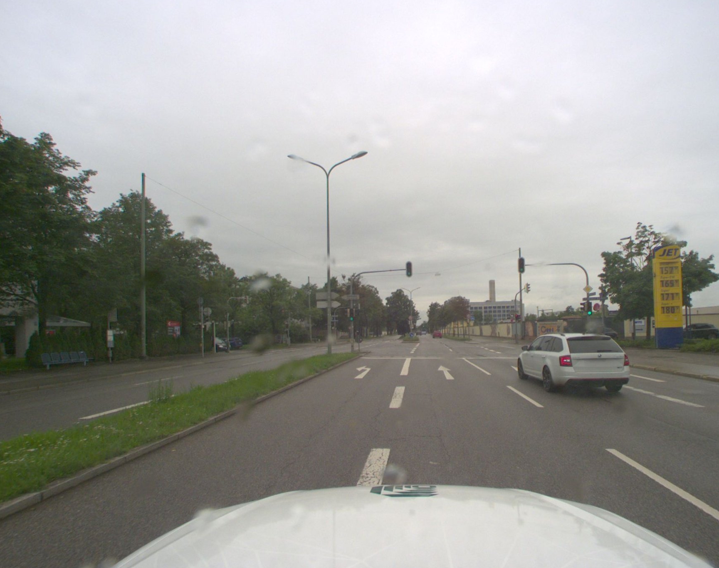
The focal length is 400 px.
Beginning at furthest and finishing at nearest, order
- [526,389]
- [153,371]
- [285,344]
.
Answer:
[285,344] > [153,371] > [526,389]

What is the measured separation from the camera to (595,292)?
23891 millimetres

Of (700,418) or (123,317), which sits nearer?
(700,418)

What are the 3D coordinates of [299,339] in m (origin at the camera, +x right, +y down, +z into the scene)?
(-9.91, 9.39, 68.78)

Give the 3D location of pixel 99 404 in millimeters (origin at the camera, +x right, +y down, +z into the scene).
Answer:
(-6297, 2943, 10237)

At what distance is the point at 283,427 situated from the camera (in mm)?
6504

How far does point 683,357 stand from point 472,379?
11151 millimetres

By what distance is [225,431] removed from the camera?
6.26 meters

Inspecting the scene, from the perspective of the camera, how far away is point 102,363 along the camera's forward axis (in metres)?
24.8

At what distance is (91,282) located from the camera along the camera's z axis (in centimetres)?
2228

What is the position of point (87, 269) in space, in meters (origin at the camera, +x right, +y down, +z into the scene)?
(-12.53, -0.52, 20.34)

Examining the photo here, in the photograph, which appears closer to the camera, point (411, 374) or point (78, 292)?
point (411, 374)

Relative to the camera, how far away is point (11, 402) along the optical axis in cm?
1186

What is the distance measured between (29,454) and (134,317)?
86.5ft

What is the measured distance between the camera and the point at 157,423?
6065 millimetres

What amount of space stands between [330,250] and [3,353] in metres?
15.3

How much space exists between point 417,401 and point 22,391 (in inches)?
555

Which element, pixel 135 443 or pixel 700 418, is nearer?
pixel 135 443

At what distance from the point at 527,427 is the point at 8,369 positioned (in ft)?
76.1

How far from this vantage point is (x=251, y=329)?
227 ft

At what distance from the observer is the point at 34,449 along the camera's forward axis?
4990 millimetres

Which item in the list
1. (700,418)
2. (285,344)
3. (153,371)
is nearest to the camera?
(700,418)

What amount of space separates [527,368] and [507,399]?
11.4 feet
